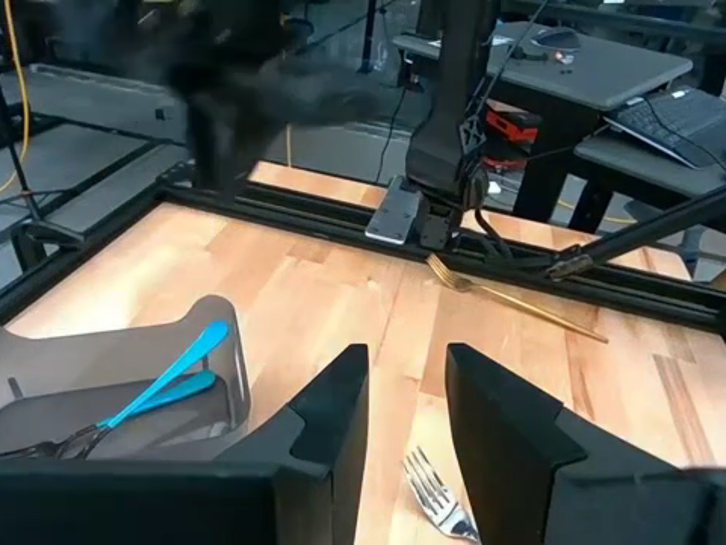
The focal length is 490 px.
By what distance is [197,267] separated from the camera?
55.5 centimetres

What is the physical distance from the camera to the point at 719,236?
2.582 feet

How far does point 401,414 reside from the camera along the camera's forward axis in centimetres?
42.2

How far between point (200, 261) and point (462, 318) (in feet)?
1.001

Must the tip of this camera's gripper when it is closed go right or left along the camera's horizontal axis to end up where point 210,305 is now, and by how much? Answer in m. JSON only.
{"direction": "left", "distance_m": 0.130}

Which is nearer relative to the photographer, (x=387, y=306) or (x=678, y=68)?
(x=387, y=306)

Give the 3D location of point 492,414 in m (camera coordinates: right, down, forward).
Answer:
(0.020, 0.022, 0.076)

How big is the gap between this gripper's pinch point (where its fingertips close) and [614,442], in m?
0.052

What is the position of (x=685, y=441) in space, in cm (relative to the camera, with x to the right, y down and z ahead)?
(28.9, 15.1, 43.4)

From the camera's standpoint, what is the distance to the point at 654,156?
855 mm

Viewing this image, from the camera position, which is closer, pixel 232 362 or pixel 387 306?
pixel 232 362

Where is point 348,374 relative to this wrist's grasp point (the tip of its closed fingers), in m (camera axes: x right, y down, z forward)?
(-0.012, -0.002, -0.024)

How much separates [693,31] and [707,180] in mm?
3333

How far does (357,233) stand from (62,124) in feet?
9.899

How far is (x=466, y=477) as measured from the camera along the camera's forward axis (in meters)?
0.090

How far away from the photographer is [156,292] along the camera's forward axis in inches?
20.14

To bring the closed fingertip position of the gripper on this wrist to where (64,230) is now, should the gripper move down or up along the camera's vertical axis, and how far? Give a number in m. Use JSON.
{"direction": "up", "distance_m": 0.065}

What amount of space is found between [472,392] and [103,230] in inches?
22.91

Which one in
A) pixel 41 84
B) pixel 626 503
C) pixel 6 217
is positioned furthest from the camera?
pixel 41 84

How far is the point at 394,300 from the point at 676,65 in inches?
42.43

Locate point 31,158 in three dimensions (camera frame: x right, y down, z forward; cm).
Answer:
(-173.7, -59.7, 253.1)

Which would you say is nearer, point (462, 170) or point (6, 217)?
point (462, 170)

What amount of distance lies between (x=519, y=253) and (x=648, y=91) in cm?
66.6

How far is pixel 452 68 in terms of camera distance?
0.464 meters

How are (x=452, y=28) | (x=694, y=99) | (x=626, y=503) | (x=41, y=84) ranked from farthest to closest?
(x=41, y=84) → (x=694, y=99) → (x=452, y=28) → (x=626, y=503)

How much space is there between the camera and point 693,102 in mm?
1061

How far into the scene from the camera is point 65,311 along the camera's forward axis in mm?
470
